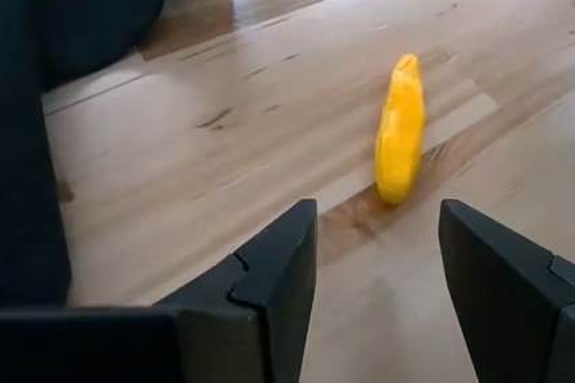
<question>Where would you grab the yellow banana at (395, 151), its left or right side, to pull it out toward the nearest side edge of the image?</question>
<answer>Right.</answer>
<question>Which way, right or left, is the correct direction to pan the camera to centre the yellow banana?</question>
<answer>Right.</answer>
